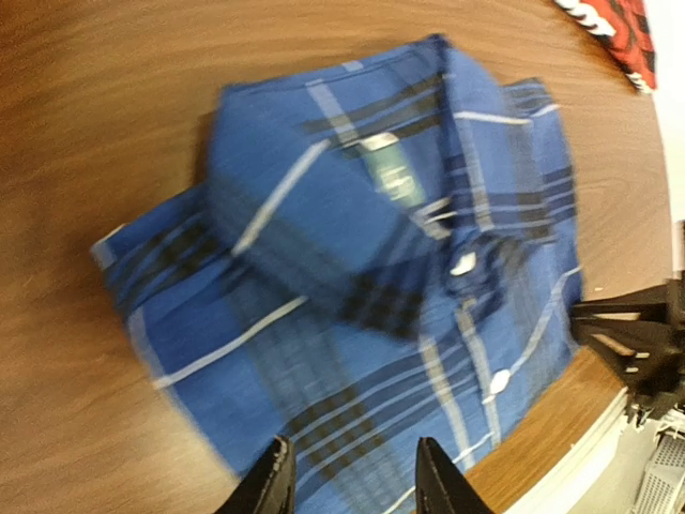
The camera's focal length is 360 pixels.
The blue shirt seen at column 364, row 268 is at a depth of 14.3 cm.
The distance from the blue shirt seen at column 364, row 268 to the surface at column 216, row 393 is 7.7 cm.
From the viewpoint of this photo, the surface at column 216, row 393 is 12.8 cm away.
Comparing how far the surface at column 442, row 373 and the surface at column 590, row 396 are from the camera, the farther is the surface at column 590, row 396.
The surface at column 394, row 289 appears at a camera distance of 14.7 cm.
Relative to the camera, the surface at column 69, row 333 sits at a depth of 12.6 cm.
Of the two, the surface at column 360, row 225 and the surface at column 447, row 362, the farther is the surface at column 447, row 362.
